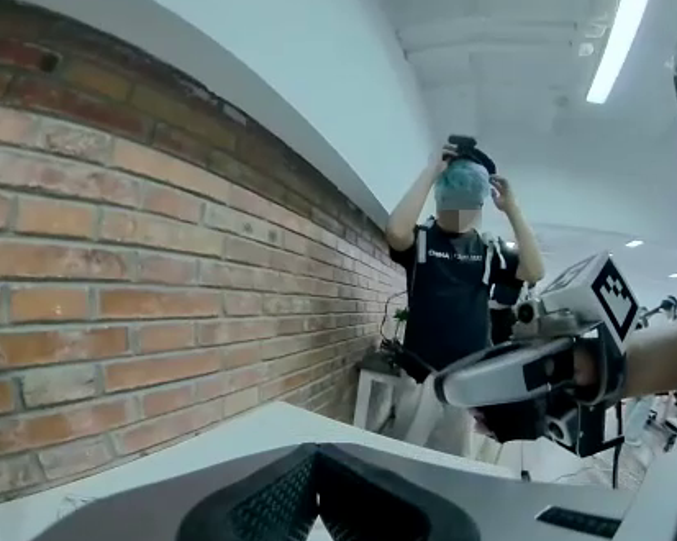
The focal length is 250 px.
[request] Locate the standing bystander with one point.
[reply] (456,276)
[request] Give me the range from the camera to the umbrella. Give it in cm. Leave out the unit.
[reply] not found
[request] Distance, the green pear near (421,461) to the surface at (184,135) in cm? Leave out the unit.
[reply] can't see any green pear
